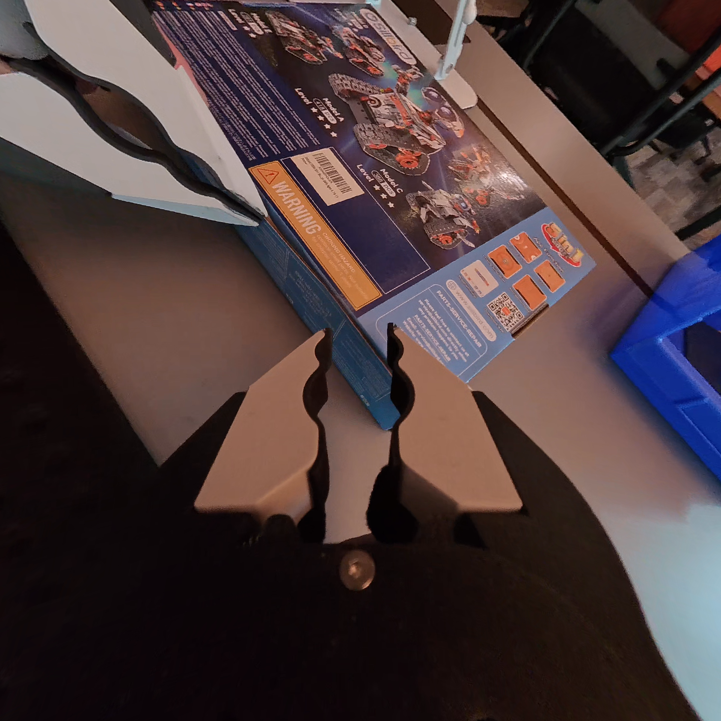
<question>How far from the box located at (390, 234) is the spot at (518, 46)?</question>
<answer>217.7 cm</answer>
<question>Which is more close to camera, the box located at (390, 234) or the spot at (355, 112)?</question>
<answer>The box located at (390, 234)</answer>
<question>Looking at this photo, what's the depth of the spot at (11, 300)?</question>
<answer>15.2 cm</answer>
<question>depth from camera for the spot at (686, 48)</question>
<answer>86.5 cm</answer>
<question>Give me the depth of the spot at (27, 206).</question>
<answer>18.5 cm</answer>
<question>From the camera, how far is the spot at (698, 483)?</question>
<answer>28.3 cm</answer>
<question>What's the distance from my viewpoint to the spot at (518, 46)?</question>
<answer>153.9 cm</answer>
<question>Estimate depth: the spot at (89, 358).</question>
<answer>16.9 cm</answer>
